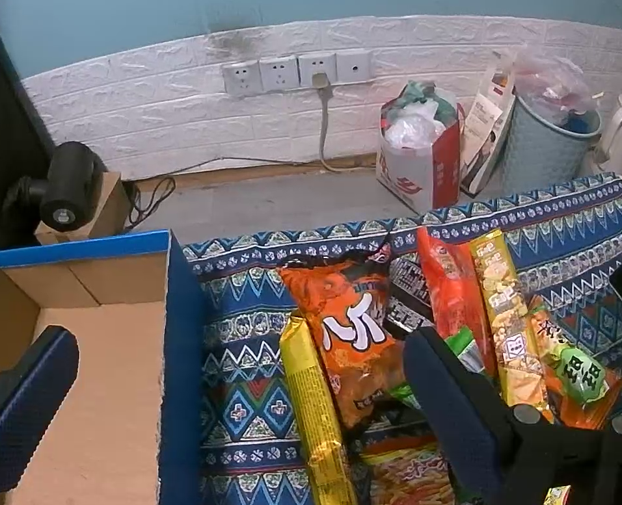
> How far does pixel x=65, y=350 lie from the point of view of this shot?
0.091 m
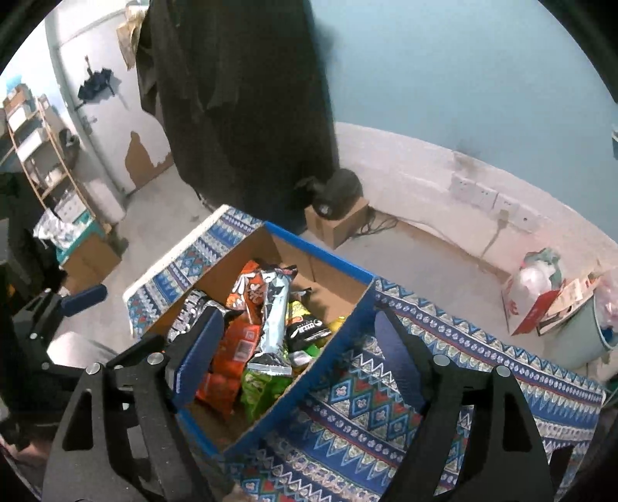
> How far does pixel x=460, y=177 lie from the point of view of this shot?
0.632 m
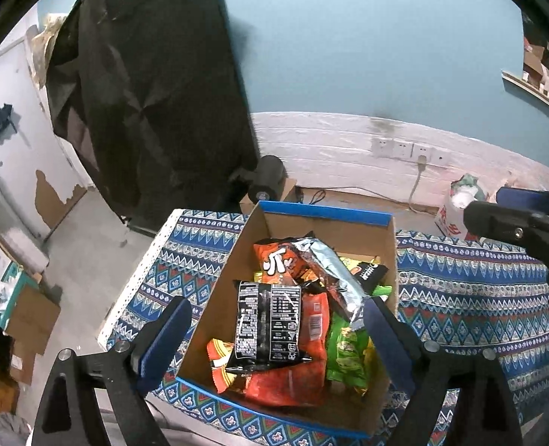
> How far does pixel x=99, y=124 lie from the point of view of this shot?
0.474 m
